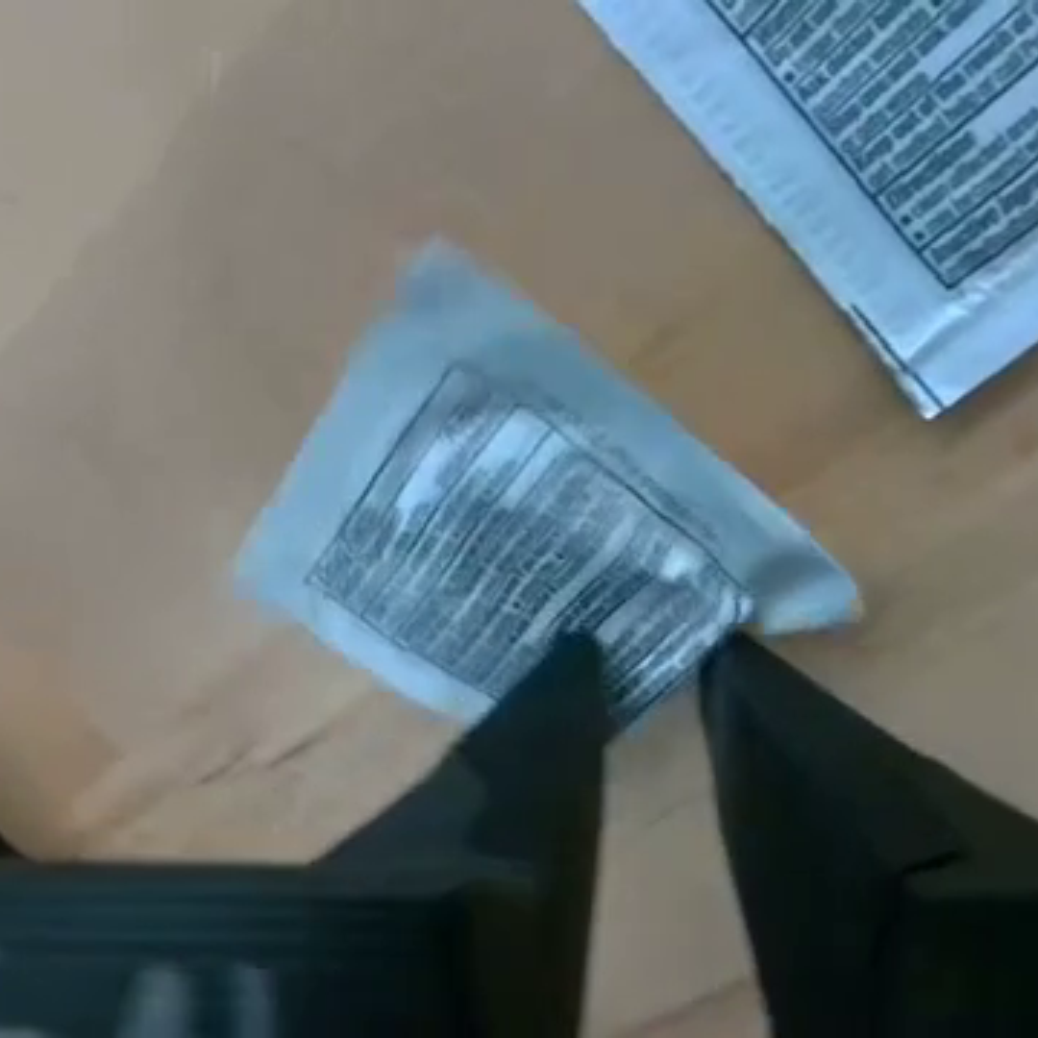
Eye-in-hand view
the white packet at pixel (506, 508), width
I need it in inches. 1.7
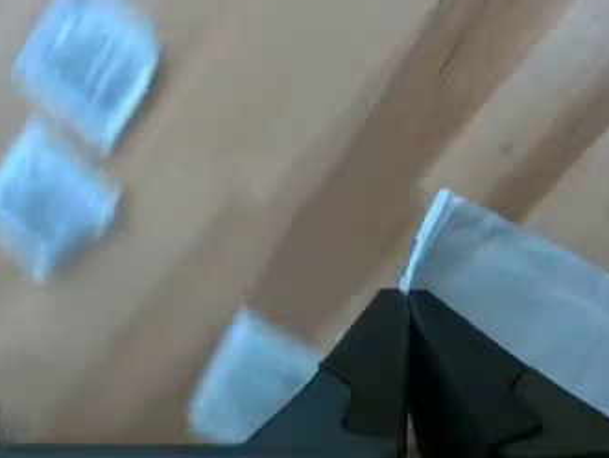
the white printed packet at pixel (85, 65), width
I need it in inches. 2.2
